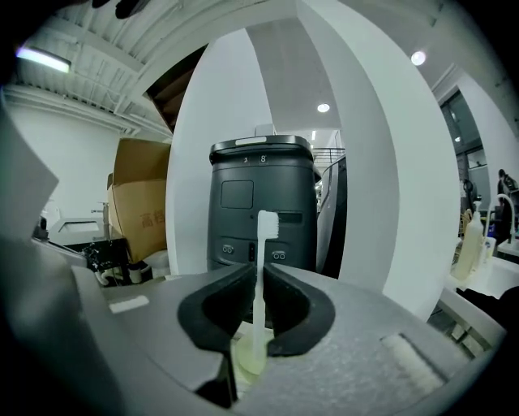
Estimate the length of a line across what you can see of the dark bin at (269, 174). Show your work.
True size ≈ 47.9 cm
Edge pixels: (210, 202), (315, 203)
Size in the image = √((315 − 210)² + (203 − 202)²) = 105 px
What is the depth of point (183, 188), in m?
0.61
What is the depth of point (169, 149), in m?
0.59
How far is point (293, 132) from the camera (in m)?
4.88
